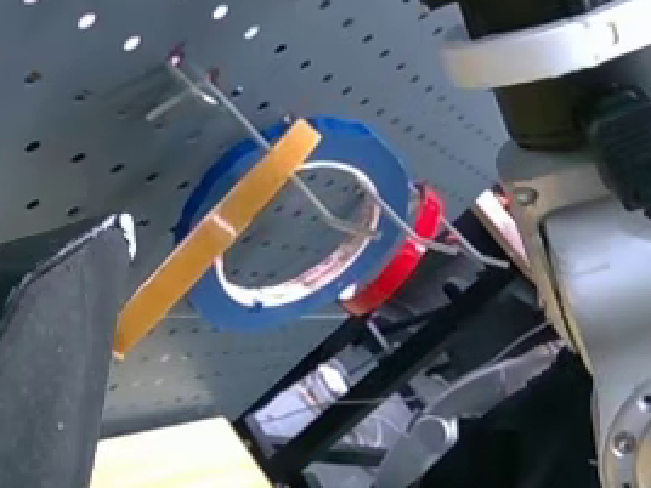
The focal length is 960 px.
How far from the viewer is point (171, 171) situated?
1.249 ft

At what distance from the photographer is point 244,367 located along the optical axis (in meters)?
0.64

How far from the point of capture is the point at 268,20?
0.34 metres

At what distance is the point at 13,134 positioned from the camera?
300 mm

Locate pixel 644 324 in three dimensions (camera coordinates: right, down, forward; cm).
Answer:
(7.3, 1.8, 21.6)

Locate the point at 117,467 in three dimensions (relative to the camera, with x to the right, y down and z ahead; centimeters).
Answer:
(-11.3, 12.2, 53.7)

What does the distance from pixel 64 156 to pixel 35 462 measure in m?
0.26

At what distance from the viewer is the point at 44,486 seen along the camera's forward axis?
8.2cm

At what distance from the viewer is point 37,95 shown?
0.29 m

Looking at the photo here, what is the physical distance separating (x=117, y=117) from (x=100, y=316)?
0.790 ft

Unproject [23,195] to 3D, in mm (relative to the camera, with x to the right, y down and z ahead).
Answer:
(-101, -17, 328)

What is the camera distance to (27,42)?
0.891ft

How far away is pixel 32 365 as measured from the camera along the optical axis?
0.261 ft

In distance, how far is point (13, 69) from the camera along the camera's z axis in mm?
276
